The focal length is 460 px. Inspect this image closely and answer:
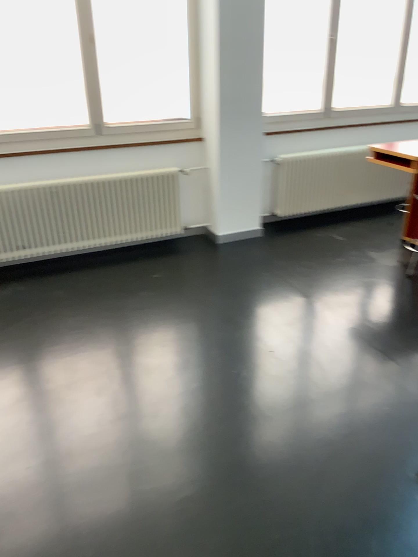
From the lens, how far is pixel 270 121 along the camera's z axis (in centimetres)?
443

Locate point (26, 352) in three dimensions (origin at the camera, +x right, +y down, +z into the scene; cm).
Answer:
(-107, 47, 272)

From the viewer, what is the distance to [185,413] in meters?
2.23

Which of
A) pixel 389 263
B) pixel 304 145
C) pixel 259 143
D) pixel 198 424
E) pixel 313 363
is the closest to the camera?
pixel 198 424

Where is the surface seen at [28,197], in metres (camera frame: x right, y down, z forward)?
(-1.42, -0.59, 3.64)

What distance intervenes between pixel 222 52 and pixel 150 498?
3221 mm

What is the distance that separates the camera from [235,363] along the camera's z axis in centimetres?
260

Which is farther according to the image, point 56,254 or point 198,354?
point 56,254

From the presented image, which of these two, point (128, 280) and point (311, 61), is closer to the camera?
point (128, 280)

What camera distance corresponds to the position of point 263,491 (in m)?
1.81

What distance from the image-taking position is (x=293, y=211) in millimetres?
4656

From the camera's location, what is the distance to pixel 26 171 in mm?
3670

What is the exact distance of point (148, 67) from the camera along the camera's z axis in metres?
3.90

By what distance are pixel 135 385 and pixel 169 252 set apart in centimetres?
185

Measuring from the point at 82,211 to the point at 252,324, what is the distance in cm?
181

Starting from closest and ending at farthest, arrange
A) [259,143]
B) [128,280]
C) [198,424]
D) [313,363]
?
[198,424], [313,363], [128,280], [259,143]

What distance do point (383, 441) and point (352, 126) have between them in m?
3.59

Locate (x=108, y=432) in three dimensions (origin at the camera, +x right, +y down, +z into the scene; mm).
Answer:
(-453, 734, 2113)

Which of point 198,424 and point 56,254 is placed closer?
point 198,424

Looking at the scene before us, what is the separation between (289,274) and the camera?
3654mm

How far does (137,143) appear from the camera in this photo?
13.0ft

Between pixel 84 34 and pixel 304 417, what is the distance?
316 centimetres

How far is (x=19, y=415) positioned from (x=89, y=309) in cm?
106
